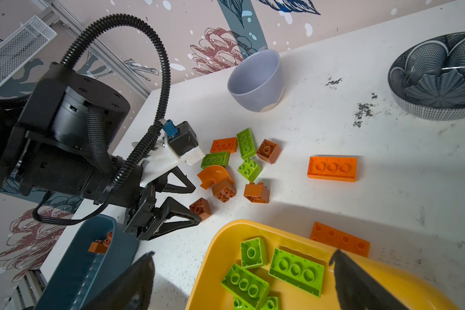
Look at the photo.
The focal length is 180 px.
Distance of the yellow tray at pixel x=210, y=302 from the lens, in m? Somewhere near 0.238m.
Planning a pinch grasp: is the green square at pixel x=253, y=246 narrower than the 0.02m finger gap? Nope.
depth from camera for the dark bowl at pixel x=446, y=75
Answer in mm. Maybe 241mm.
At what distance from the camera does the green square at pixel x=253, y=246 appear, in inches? It's 10.3in away.
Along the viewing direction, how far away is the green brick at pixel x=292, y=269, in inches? The depth is 9.1in.
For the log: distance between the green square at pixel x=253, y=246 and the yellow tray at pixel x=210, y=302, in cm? They're about 8.6cm apart.
